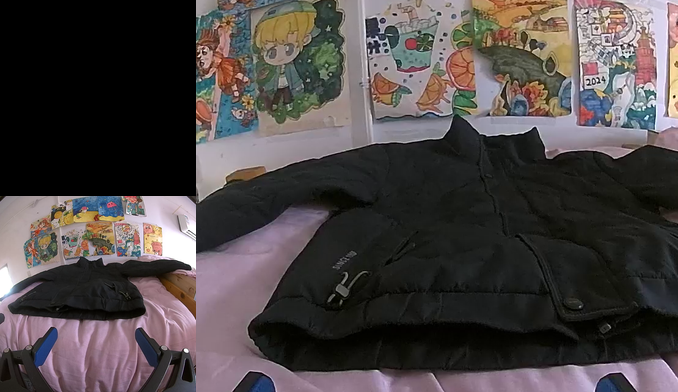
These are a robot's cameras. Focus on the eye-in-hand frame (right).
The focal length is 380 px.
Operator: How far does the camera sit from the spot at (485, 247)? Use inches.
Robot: 12.6 inches
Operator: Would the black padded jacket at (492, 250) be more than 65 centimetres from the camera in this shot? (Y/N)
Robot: N
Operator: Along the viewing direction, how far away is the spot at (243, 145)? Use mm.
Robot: 951 millimetres
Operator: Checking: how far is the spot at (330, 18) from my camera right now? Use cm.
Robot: 87.5 centimetres
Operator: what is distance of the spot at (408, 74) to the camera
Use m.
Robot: 0.930 metres
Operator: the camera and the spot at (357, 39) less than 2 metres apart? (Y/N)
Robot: Y
